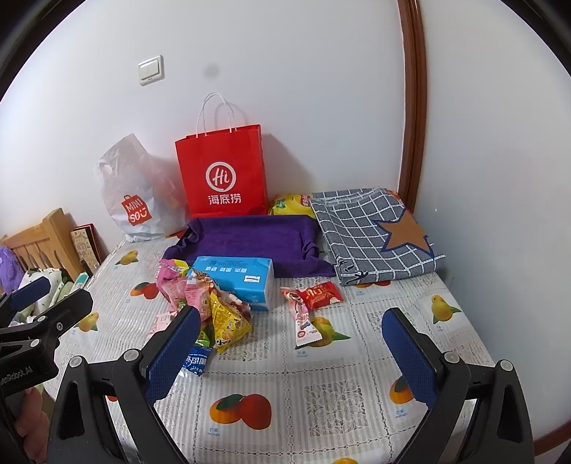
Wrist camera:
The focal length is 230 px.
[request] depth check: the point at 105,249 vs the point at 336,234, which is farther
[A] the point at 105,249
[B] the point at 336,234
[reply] [A]
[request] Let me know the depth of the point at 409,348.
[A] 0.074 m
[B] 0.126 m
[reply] [A]
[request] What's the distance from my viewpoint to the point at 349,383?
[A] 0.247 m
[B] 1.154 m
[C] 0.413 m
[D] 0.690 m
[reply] [A]
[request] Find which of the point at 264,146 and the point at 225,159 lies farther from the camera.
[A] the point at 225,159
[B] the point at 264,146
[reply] [B]
